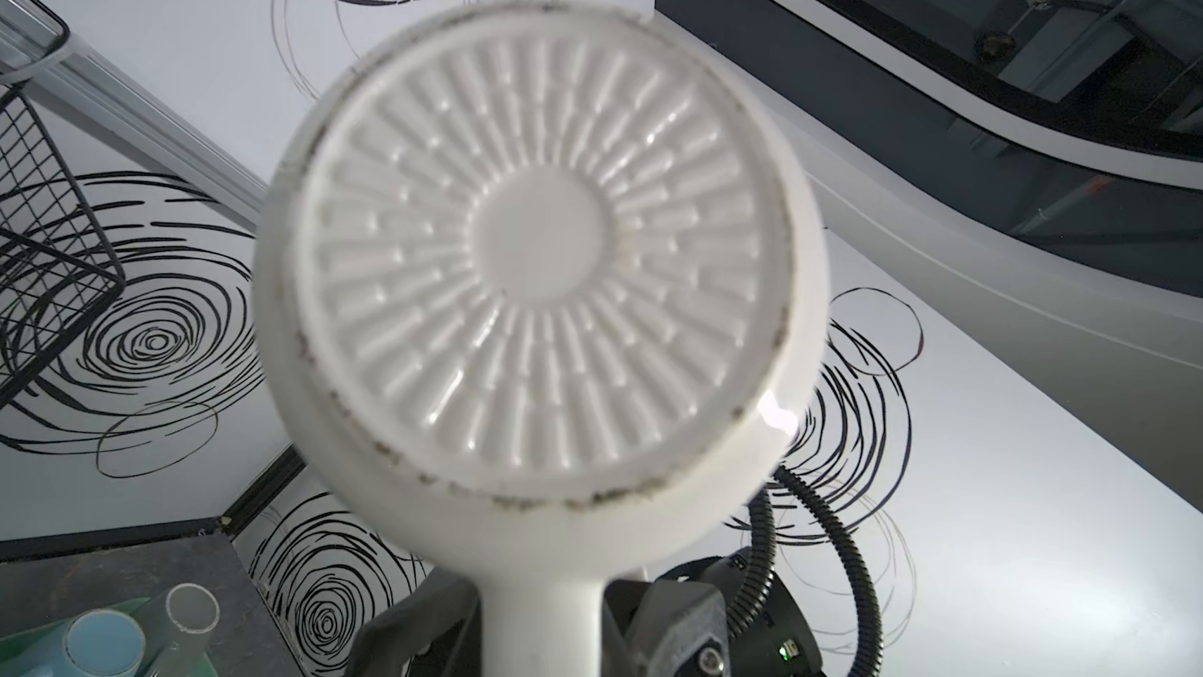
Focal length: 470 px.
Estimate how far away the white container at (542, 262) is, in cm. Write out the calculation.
Real span ≈ 8.4 cm
Edge pixels: (382, 46), (698, 536)
Span in the image = sqrt((698 - 382)^2 + (536 - 46)^2) = 583 px
Distance from the camera = focal length * real span / span in the image = 470 * 8.4 / 583 = 6.8 cm
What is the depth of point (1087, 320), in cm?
161.6
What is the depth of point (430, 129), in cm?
7.4
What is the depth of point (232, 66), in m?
0.354
